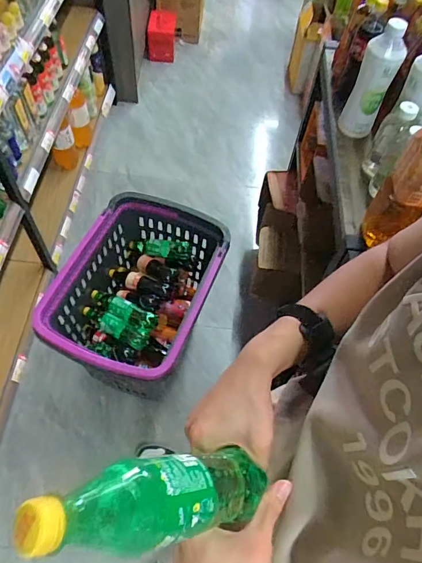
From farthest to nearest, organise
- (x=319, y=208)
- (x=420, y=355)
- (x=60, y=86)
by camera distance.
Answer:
(x=60, y=86)
(x=319, y=208)
(x=420, y=355)

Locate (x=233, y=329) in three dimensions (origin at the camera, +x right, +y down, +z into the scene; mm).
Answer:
(95, 200, 1755)

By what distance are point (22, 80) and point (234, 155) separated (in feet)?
3.50

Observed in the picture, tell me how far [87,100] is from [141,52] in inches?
30.67

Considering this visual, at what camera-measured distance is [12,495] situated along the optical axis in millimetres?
1367

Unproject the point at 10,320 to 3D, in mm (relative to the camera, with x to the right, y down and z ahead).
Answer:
(-783, 153, 1639)

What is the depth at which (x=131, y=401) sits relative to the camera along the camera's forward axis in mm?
1494

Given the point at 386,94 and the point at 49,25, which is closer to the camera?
the point at 386,94

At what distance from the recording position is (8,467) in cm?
137.7

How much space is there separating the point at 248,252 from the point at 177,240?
2.533ft

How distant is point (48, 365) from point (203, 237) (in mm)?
770

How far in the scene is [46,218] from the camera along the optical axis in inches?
69.79

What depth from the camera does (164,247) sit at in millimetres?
1557

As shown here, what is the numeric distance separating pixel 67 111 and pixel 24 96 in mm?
386

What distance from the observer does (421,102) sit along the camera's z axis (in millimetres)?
973

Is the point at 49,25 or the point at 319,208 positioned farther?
the point at 49,25

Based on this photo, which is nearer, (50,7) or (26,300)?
(50,7)

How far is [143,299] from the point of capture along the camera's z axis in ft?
4.77

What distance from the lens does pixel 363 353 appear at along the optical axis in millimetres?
367

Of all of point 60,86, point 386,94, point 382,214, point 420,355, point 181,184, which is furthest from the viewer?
point 181,184

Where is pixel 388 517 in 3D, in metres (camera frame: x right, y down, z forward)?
(0.131, 0.174, 0.311)

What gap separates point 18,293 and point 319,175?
123.3cm

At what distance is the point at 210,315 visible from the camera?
179.1 cm
